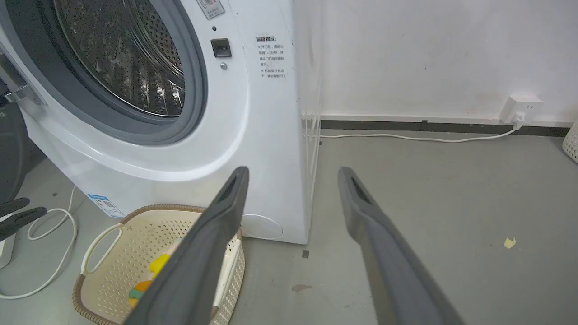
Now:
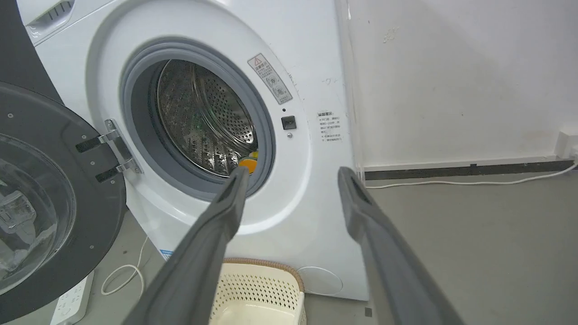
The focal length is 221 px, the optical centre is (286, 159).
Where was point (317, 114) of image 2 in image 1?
[255, 39]
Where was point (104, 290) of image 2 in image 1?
[31, 234]
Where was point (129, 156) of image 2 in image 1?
[22, 81]
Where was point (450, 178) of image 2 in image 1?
[401, 132]
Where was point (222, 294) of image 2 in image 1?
[161, 239]
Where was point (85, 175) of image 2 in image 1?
out of view
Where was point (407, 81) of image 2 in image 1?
[378, 21]
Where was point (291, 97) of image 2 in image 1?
[222, 10]
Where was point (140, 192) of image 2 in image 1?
[47, 129]
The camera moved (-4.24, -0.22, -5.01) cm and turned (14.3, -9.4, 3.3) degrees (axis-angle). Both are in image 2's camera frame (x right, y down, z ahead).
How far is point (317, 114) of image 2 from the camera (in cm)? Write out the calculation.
Match in image 1: (255, 39)
Lens distortion: small
Without the rotation = (255, 39) rotated by (-14.3, 9.4, -3.3) degrees = (288, 105)
Parallax in x = 288 - 317 = -29 px
Pixels from centre = 288 - 286 = 2 px
Depth = (focal length * move right - pixels from centre * move ahead) / parallax = (221 * (-4.24) - 2 * (-5.01)) / (-29) = (-937.04 - (-10.02)) / (-29) = -927.02 / (-29) = 32.0 cm
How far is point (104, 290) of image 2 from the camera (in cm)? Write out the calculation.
Match in image 1: (31, 234)
Lens distortion: too large to triangulate
Depth by eye ~ 76.7 cm
